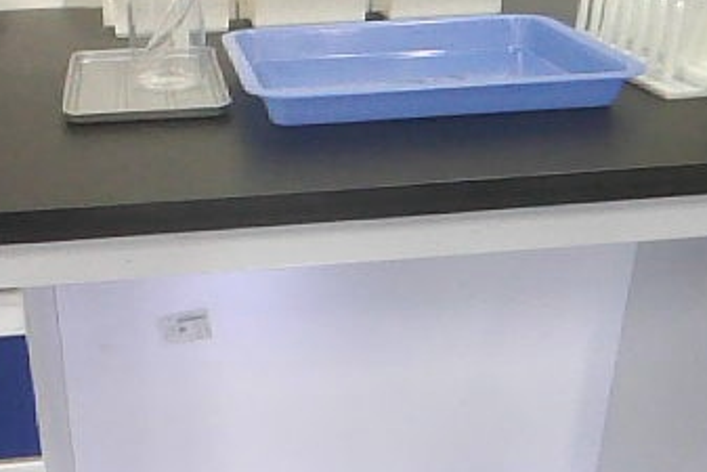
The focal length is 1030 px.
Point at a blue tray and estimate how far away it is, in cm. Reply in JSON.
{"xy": [382, 70], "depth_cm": 101.7}
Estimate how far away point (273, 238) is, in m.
0.728
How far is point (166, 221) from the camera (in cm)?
70.8
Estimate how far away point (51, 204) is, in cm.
70.4
